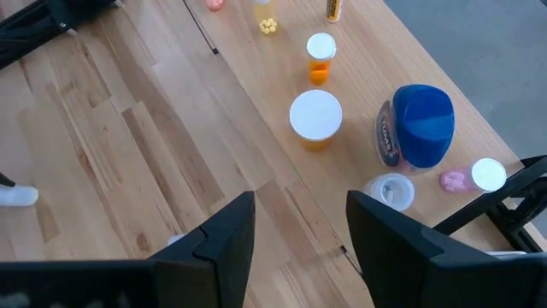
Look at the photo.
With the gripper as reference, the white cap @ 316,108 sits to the right.
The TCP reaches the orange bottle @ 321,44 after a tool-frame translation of 2.8 cm to the right, 6.2 cm up and 17.7 cm forward.
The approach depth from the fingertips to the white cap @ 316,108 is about 14.2 cm.
